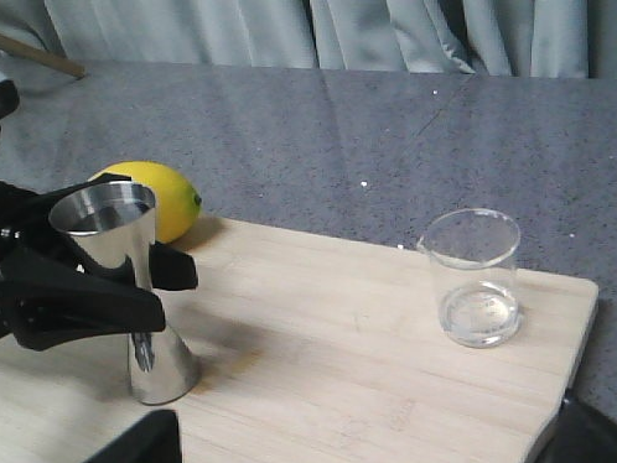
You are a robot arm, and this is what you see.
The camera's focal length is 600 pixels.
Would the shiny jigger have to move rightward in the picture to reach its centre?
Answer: yes
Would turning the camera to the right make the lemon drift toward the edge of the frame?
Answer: yes
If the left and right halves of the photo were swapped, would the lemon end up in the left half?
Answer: no
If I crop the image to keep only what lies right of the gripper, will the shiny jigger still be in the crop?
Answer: no
